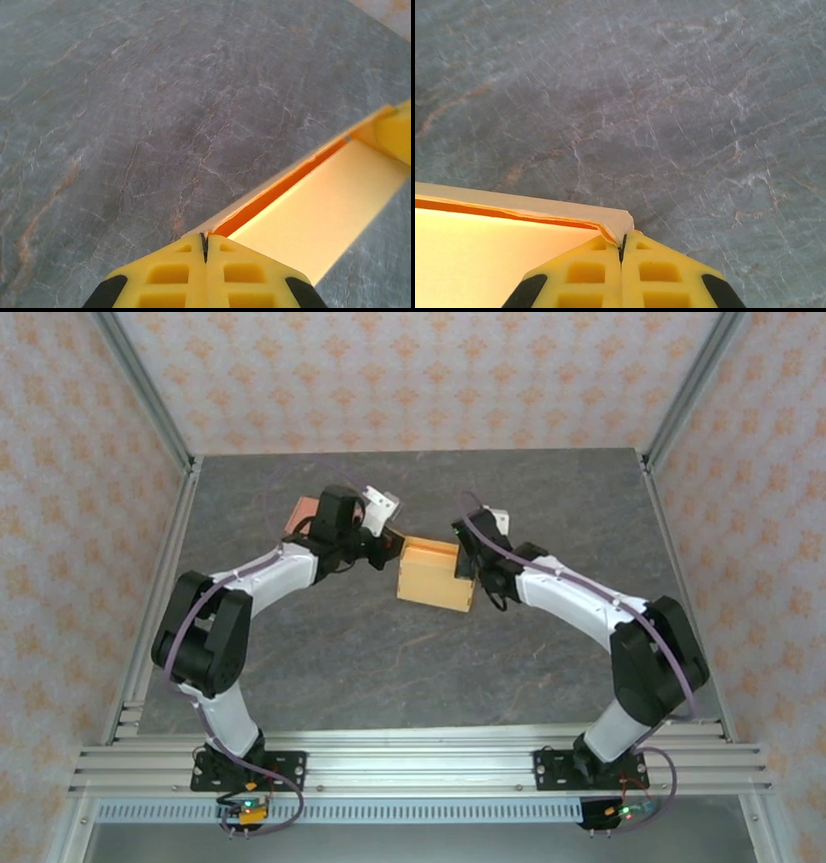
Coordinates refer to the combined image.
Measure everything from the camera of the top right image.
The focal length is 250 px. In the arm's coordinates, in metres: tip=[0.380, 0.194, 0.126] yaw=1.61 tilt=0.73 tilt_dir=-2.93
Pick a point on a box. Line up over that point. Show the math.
Box: pixel (492, 251)
Going straight down, the gripper lands at: (645, 231)
Offset right in the picture ≈ -0.061 m
Offset up in the picture ≈ -0.005 m
Picture right, in the arm's axes = (cos(yaw), sin(yaw)) = (cos(1.61), sin(1.61)) = (-0.039, 0.999)
Picture up, in the arm's axes = (-sin(yaw), cos(yaw)) = (-0.999, -0.039)
Move = offset right · picture right + offset up · picture up = -0.061 · (-0.039, 0.999) + (-0.005) · (-0.999, -0.039) = (0.007, -0.061) m
New position = tip + move = (0.380, 0.194) + (0.007, -0.061) = (0.387, 0.133) m
Distance to move = √(0.007² + (-0.061)²) = 0.061 m
Lined up already (within 0.02 m)? 0.061 ≥ 0.02, so no
